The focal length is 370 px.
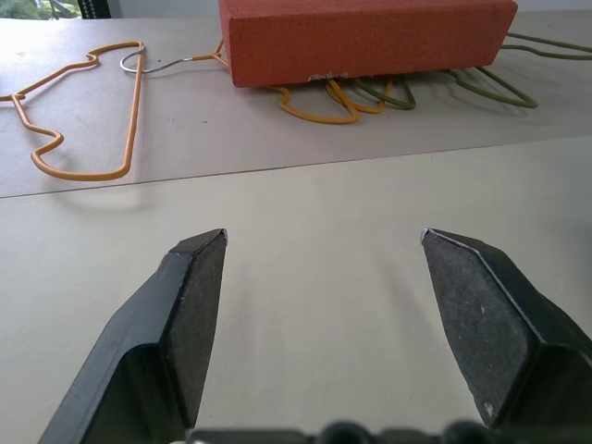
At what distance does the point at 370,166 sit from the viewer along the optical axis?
0.691 ft

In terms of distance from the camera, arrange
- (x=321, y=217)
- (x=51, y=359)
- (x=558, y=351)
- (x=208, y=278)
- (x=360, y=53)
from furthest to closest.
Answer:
(x=360, y=53) > (x=321, y=217) > (x=51, y=359) > (x=208, y=278) > (x=558, y=351)

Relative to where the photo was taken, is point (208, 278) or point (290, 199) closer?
point (208, 278)

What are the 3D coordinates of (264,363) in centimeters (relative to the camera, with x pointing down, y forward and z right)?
(4.8, 12.5, -1.1)

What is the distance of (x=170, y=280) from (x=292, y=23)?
0.224 meters

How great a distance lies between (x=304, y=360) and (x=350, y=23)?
0.224 metres

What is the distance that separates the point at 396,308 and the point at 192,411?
9.3cm

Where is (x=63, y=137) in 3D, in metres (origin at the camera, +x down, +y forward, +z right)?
(-0.052, 0.222, -0.142)

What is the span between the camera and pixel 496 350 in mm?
69

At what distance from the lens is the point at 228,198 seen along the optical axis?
0.187 m

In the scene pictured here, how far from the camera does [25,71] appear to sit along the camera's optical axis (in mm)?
302

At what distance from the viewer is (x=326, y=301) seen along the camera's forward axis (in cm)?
14.5

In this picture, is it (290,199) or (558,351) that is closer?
(558,351)

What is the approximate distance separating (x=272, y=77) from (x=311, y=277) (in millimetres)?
174

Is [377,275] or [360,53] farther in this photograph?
[360,53]

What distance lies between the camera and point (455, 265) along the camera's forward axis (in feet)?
0.283

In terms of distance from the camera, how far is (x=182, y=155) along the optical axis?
0.697 feet

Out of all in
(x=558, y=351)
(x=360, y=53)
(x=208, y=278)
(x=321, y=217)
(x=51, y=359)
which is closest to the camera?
(x=558, y=351)

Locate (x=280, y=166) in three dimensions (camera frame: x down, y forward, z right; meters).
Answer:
(-0.031, 0.208, -0.008)

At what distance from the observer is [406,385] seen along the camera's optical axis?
0.393 feet

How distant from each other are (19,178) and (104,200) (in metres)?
0.055

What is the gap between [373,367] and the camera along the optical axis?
0.124 metres
